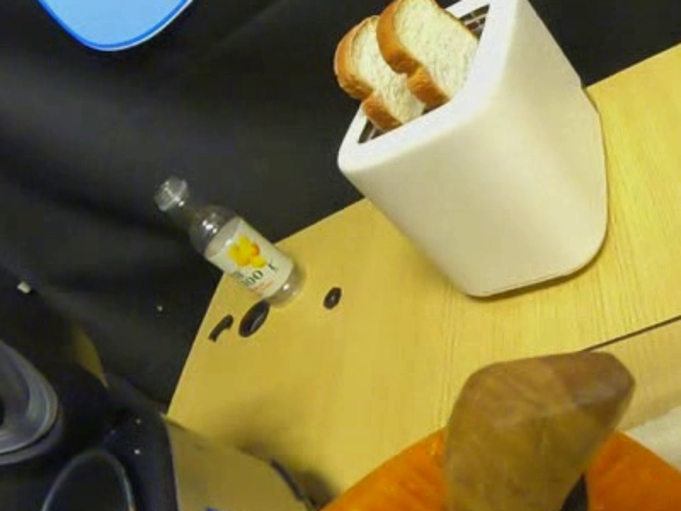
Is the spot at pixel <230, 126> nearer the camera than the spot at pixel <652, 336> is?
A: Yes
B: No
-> B
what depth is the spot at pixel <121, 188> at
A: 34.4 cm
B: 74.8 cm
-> B
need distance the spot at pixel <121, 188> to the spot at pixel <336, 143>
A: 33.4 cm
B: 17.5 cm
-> A
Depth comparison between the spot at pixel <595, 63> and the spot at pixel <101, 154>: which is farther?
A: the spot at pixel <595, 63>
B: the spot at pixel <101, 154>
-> B
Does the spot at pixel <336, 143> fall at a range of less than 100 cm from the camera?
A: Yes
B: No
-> A
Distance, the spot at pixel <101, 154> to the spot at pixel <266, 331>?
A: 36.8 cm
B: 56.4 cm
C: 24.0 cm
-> A
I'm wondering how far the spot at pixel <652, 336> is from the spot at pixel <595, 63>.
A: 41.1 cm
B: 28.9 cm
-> A
